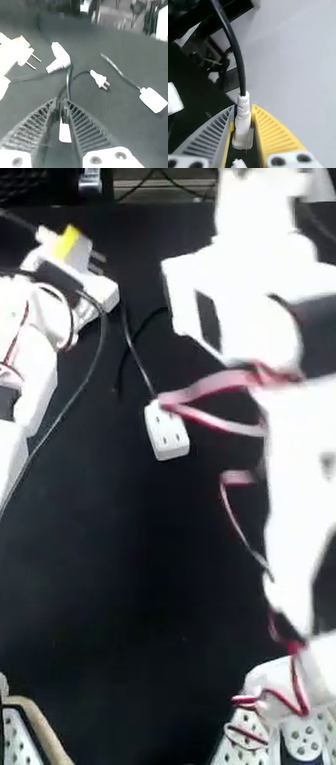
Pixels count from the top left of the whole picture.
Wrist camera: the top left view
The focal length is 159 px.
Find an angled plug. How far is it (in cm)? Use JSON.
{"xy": [59, 57], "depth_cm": 36.9}
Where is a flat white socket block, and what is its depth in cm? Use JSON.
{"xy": [152, 100], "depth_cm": 34.6}
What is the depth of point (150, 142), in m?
0.323
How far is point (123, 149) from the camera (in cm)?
7.8
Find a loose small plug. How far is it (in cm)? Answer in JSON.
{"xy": [99, 78], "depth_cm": 36.4}
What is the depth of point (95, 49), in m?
0.405
